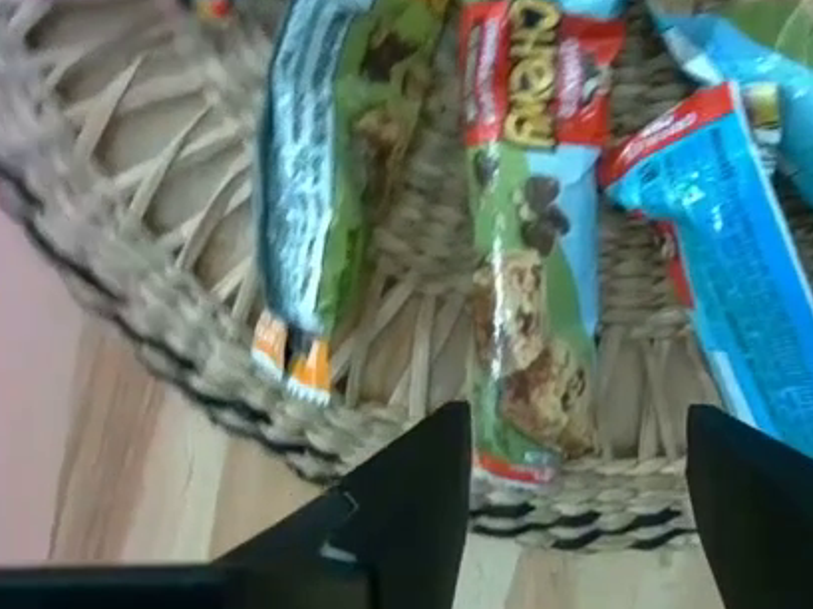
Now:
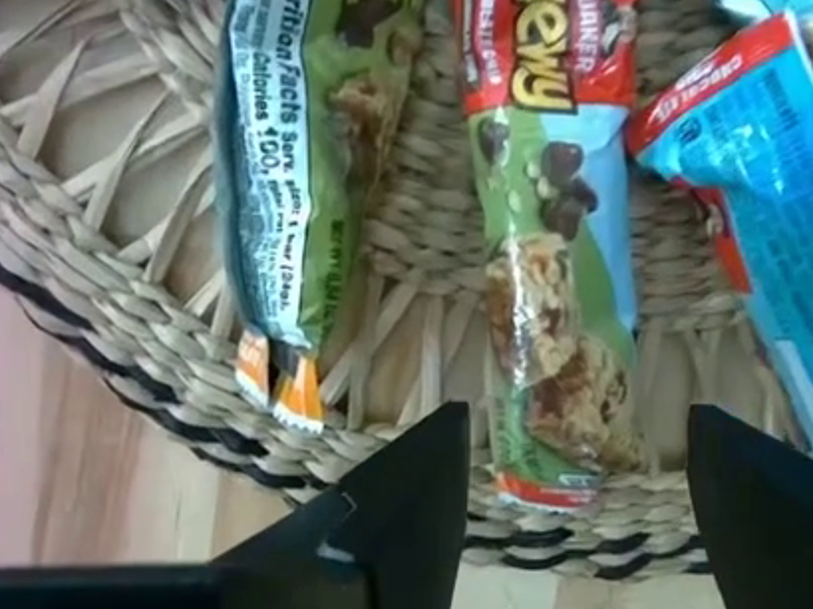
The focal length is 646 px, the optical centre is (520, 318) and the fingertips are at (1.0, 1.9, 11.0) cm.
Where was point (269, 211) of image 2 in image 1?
[295, 218]
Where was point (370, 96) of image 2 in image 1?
[386, 125]
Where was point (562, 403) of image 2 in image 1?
[530, 392]
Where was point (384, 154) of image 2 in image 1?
[394, 174]
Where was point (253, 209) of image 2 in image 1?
[281, 215]
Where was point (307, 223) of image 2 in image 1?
[327, 230]
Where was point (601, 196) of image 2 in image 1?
[572, 221]
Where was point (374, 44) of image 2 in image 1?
[391, 81]
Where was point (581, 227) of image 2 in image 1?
[554, 247]
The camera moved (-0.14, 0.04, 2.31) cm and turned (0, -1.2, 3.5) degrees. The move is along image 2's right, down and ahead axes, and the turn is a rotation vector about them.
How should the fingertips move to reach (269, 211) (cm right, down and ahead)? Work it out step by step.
In image 1: (295, 218)
Lens distortion: small
Without the rotation = (295, 218) rotated by (0, 1.2, -3.5) degrees = (304, 232)
Disparity in x = 304 - 269 = 35 px
Pixels from centre = 304 - 520 = -216 px
Depth = (focal length * move right - pixels from centre * move ahead) / disparity = (646 * (-0.14) - (-216) * 2.31) / 35 = (-90.44 - (-498.96)) / 35 = 408.52 / 35 = 11.7 cm
Right of the camera = (x - centre x) * depth / focal length = (269 - 520) * 11.7 / 646 = -4.5 cm
Down from the camera = (y - centre y) * depth / focal length = (211 - 318) * 11.7 / 646 = -1.9 cm
From the fingertips = (right, down, depth) - fingertips = (-4.5, -1.9, 11.7) - (1.0, 1.9, 11.0) = (-5.5, -3.8, 0.7) cm
Would closing now pinch that exact spot? no
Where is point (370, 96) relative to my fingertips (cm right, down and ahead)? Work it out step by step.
In image 1: (386, 125)
Lens distortion: small
Without the rotation = (386, 125) rotated by (0, 1.2, -3.5) degrees = (389, 134)
Disparity in y = 134 - 96 = 38 px
Pixels from centre = 134 - 318 = -184 px
Depth = (focal length * move down - pixels from centre * move ahead) / disparity = (646 * 0.04 - (-184) * 2.31) / 38 = (25.84 - (-425.04)) / 38 = 450.88 / 38 = 11.9 cm
Right of the camera = (x - centre x) * depth / focal length = (370 - 520) * 11.9 / 646 = -2.8 cm
Down from the camera = (y - centre y) * depth / focal length = (96 - 318) * 11.9 / 646 = -4.1 cm
From the fingertips = (right, down, depth) - fingertips = (-2.8, -4.1, 11.9) - (1.0, 1.9, 11.0) = (-3.8, -6.0, 0.9) cm
Would closing now pinch that exact spot? no
